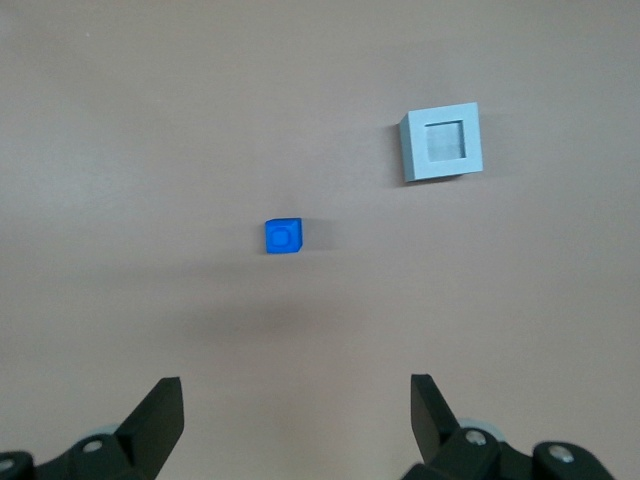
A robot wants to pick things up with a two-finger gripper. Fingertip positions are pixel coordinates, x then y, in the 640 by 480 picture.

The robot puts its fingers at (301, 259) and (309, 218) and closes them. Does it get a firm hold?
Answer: No

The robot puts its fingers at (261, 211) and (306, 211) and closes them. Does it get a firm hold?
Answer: No

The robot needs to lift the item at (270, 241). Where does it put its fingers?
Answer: [[262, 236], [307, 235]]

